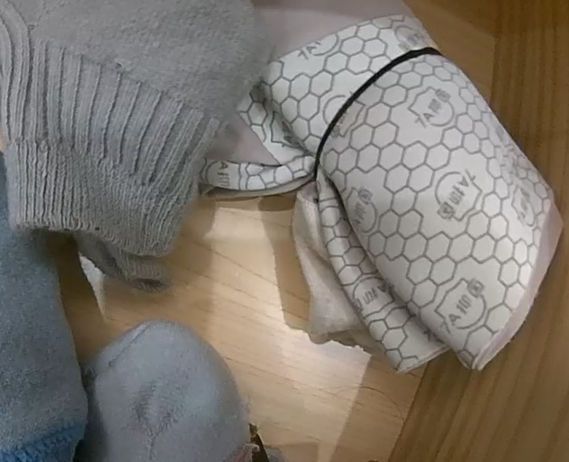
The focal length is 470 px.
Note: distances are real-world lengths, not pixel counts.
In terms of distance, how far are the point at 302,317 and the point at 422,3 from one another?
0.126 m

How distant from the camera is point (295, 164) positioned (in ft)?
0.423

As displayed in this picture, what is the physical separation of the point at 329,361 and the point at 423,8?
135mm

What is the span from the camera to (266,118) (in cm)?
12.8

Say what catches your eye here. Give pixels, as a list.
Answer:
- grey roll (106, 78)

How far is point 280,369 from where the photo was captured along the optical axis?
0.158m

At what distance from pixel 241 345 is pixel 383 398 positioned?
2.34 inches

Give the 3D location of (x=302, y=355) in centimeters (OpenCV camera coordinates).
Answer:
(0.7, 4.3, 16.0)

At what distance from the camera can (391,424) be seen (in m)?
0.167

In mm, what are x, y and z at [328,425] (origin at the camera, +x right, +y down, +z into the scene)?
(19, 70, 161)

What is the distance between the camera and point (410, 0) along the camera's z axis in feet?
0.505

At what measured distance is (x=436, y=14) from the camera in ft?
0.514

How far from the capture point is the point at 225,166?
126 mm

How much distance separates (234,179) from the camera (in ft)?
0.416
